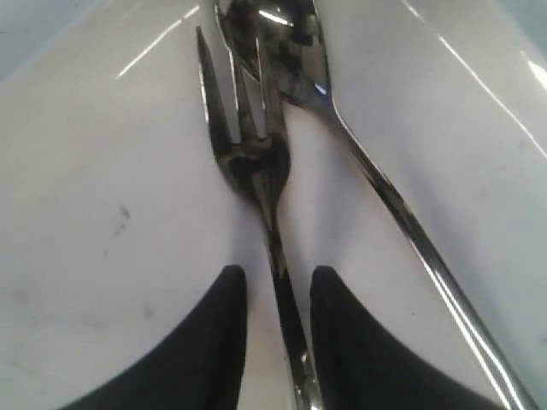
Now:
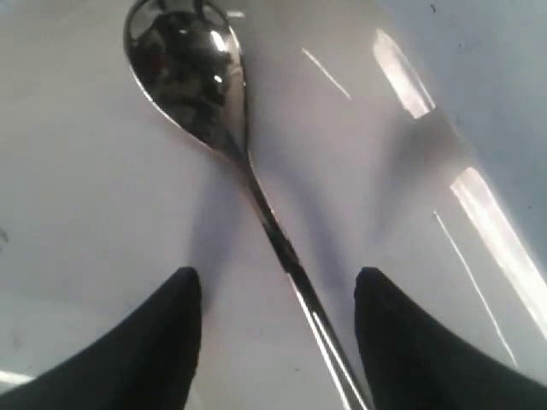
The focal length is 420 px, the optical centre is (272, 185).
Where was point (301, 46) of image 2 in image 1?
out of view
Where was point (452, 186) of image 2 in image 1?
out of view
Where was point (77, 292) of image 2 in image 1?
[196, 243]
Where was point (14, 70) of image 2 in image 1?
[109, 32]
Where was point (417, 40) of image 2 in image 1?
out of view
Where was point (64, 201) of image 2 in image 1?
[172, 153]
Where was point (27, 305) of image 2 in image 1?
[151, 260]
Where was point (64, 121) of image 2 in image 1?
[161, 76]
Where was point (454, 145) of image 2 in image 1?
out of view
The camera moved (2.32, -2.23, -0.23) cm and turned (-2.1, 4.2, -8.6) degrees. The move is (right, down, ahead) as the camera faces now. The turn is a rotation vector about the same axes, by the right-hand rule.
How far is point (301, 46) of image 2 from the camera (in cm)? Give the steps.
Match in image 1: out of view, so can't triangulate
Depth by eye ≈ 12.9 cm
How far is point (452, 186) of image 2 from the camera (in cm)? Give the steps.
Match in image 1: out of view, so can't triangulate
Depth by eye ≈ 14.2 cm
